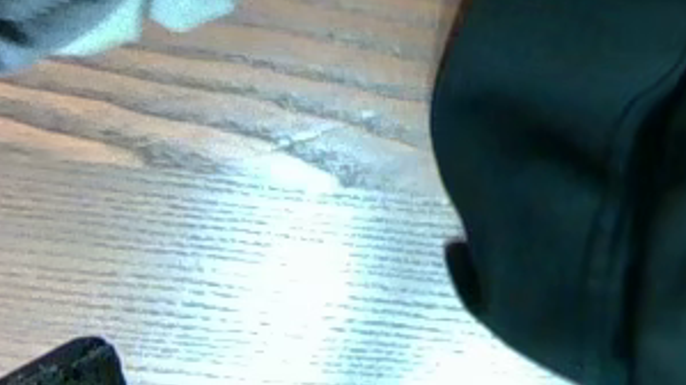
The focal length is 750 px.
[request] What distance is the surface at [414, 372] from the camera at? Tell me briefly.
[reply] Looks like 266 millimeters.
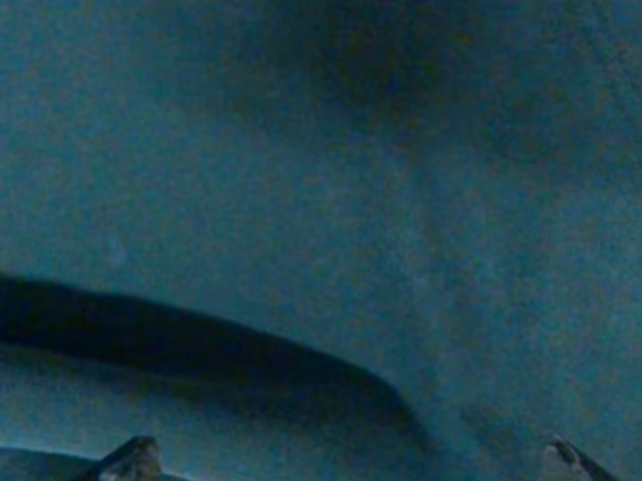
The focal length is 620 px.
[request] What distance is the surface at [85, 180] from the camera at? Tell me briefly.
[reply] Looks like 189 millimeters.
